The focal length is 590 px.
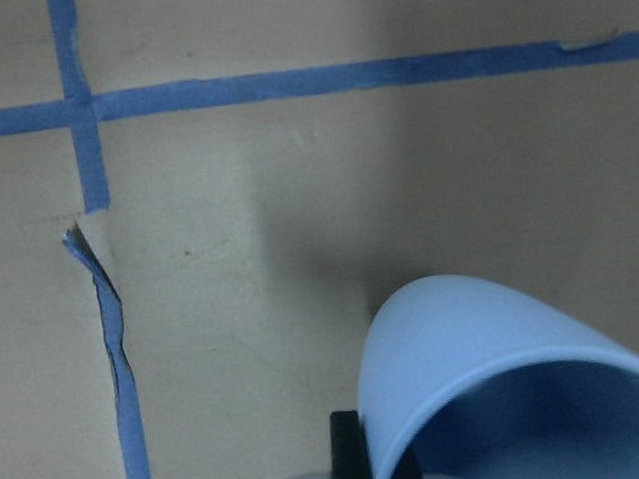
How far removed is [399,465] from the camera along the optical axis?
0.425 feet

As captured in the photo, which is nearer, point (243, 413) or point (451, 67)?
point (451, 67)

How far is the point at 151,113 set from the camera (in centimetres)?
23.3

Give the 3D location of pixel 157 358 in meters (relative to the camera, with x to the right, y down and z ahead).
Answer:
(-0.068, 0.050, 0.249)

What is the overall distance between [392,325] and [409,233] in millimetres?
48

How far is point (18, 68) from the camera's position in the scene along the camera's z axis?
9.06 inches

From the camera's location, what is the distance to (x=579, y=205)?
23.9 centimetres

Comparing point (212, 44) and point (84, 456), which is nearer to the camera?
point (212, 44)

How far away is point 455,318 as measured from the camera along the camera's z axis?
0.187m

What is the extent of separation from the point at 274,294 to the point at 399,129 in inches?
3.31

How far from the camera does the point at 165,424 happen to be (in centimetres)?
25.3

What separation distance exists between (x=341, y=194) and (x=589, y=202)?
0.100 metres

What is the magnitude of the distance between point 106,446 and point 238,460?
57 mm

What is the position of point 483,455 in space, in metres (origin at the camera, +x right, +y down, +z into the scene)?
(0.058, 0.077, 0.210)

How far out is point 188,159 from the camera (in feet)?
0.773

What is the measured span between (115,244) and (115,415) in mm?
74

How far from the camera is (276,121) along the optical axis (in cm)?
23.4

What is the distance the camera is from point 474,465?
20.8 centimetres

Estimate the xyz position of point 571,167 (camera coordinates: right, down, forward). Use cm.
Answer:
(10.1, -2.9, 23.6)

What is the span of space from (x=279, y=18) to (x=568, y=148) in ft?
0.410

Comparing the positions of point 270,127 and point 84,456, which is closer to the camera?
point 270,127
